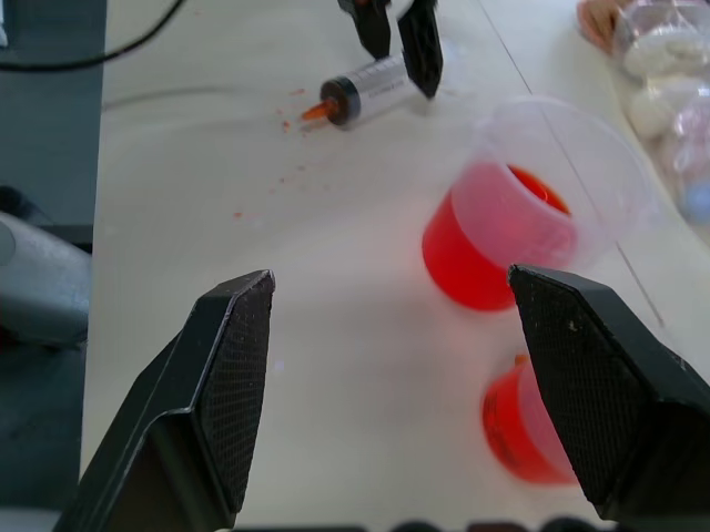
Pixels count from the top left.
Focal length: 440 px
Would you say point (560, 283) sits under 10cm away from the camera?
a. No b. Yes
b
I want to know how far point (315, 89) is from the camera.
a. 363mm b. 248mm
a
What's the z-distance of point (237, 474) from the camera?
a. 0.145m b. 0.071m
b
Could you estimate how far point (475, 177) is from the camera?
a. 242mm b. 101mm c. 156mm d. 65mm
a
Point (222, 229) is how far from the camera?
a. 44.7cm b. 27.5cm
b
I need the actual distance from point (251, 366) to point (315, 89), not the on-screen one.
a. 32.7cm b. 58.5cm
a
